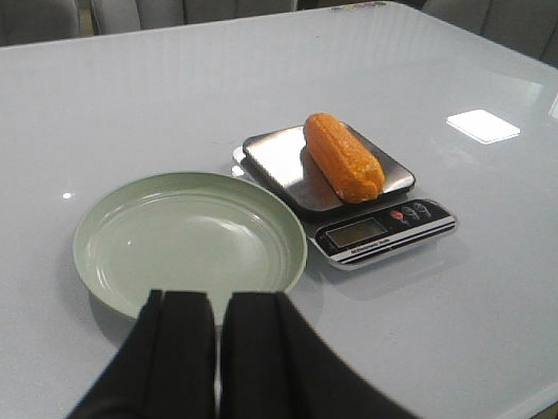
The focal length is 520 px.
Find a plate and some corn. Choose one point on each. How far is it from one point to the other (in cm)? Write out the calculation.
Plate: at (210, 233), depth ≈ 47.8 cm
Corn: at (350, 168), depth ≈ 45.7 cm
Difference in the image plane ≈ 13.8 cm
Depth difference = 47.8 − 45.7 = 2.1 cm
Total distance = √(difference in the image plane² + depth difference²) = √(13.8² + 2.1²) = 14.0 cm
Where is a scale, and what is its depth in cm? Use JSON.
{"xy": [360, 234], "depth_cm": 46.3}
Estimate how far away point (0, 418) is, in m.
0.338
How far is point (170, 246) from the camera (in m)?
0.462
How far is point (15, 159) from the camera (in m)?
0.576
